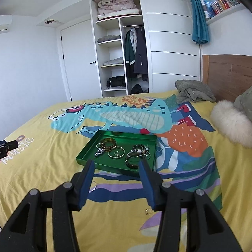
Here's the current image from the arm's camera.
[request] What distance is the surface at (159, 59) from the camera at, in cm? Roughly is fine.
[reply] 133 centimeters or so.
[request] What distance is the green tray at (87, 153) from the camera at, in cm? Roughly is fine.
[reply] 50 centimeters or so.
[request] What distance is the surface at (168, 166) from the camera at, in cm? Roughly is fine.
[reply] 40 centimeters or so.
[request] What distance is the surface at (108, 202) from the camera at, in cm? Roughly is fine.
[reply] 30 centimeters or so.
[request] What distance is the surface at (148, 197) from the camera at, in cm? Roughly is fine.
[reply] 7 centimeters or so.
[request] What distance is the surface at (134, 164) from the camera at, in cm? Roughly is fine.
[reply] 42 centimeters or so.
